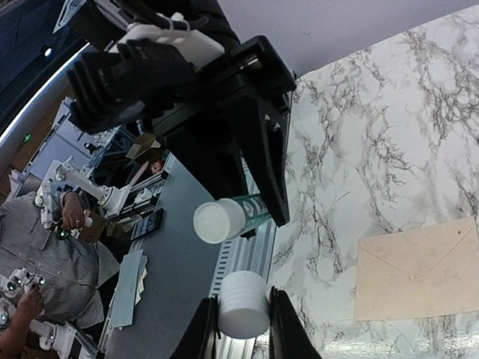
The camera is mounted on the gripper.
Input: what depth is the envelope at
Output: around 233 mm
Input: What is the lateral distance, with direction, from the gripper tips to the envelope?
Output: 214 mm right
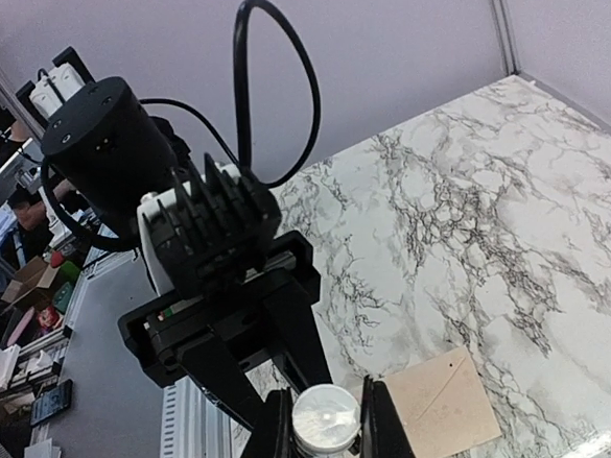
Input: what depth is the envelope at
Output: around 332 mm
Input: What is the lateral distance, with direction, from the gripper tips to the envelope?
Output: 134 mm right
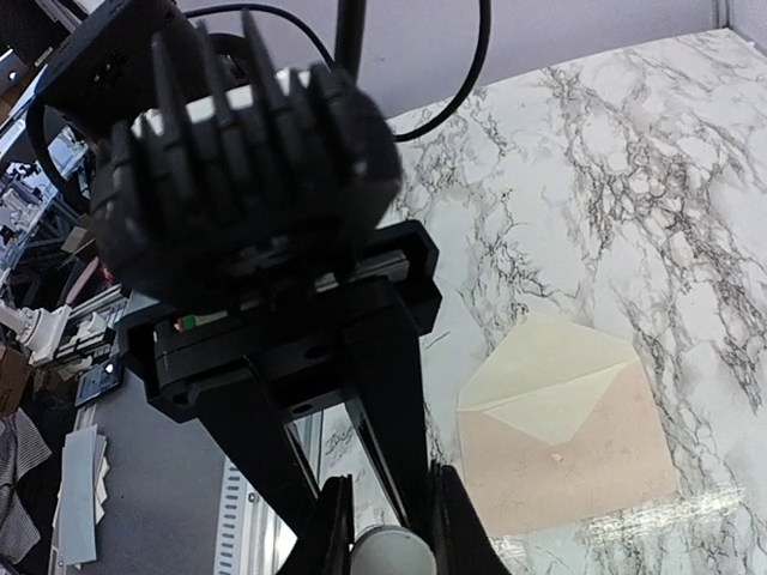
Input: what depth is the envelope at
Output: around 281 mm
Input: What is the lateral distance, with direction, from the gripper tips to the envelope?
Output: 146 mm right
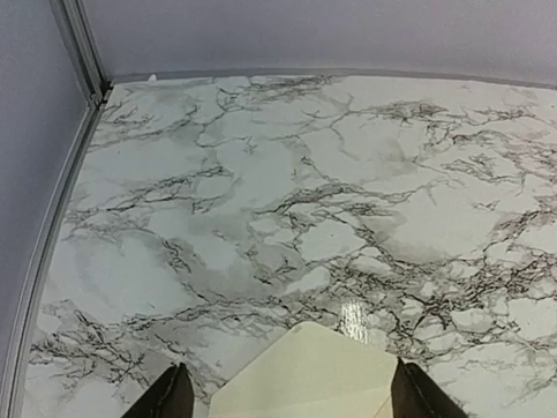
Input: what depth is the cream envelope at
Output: around 261 mm
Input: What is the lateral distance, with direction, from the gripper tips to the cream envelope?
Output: 17 mm right
